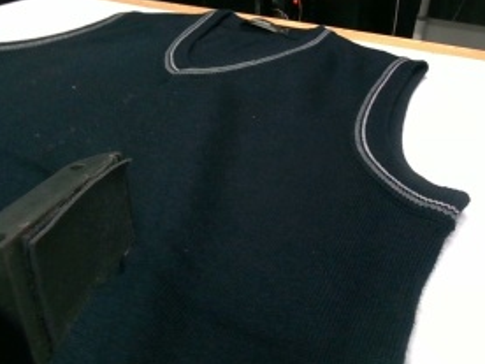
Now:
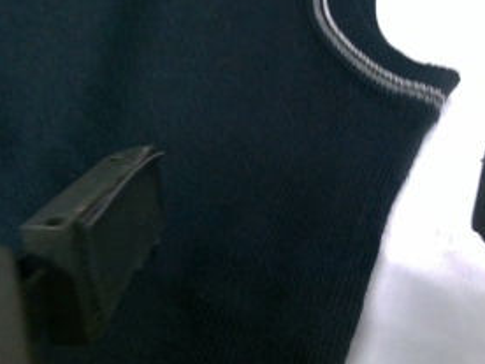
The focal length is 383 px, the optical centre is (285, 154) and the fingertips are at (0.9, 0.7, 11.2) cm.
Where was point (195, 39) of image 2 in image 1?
[267, 159]
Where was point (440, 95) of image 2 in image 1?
[455, 210]
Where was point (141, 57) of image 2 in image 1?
[228, 171]
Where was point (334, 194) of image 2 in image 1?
[376, 278]
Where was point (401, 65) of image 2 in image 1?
[424, 187]
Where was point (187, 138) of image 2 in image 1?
[265, 230]
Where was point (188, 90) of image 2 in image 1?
[264, 197]
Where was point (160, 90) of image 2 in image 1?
[243, 195]
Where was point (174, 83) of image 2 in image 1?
[251, 189]
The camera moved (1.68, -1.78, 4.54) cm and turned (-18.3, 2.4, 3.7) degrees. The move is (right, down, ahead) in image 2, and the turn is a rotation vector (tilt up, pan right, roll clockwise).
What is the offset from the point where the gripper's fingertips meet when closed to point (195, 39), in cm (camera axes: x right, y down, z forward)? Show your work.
Match in image 1: (267, 159)
Lens distortion: small
Without the rotation = (267, 159) rotated by (18.3, -2.4, -3.7) degrees = (246, 35)
Shift in x = 246 - 195 = 51 px
Pixels from centre = 246 - 285 = -39 px
Depth = (focal length · move right - pixels from centre · move ahead) / shift = (383 · 1.68 - (-39) · 4.54) / 51 = (643.44 - (-177.06)) / 51 = 820.5 / 51 = 16.1 cm
Right of the camera = (x - centre x) · depth / focal length = (195 - 285) · 16.1 / 383 = -3.8 cm
Down from the camera = (y - centre y) · depth / focal length = (39 - 154) · 16.1 / 383 = -4.8 cm
Offset = (right, down, depth) - fingertips = (-3.8, -4.8, 16.1) - (0.9, 0.7, 11.2) = (-4.7, -5.5, 4.9) cm
Is that point where the fingertips would close? no
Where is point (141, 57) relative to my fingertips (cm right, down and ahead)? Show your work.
Match in image 1: (228, 171)
Lens distortion: small
Without the rotation = (228, 171) rotated by (18.3, -2.4, -3.7) degrees = (206, 50)
Shift in x = 206 - 141 = 65 px
Pixels from centre = 206 - 285 = -79 px
Depth = (focal length · move right - pixels from centre · move ahead) / shift = (383 · 1.68 - (-79) · 4.54) / 65 = (643.44 - (-358.66)) / 65 = 1002.1 / 65 = 15.4 cm
Right of the camera = (x - centre x) · depth / focal length = (141 - 285) · 15.4 / 383 = -5.8 cm
Down from the camera = (y - centre y) · depth / focal length = (57 - 154) · 15.4 / 383 = -3.9 cm
Offset = (right, down, depth) - fingertips = (-5.8, -3.9, 15.4) - (0.9, 0.7, 11.2) = (-6.7, -4.6, 4.2) cm
Is that point where the fingertips would close? no
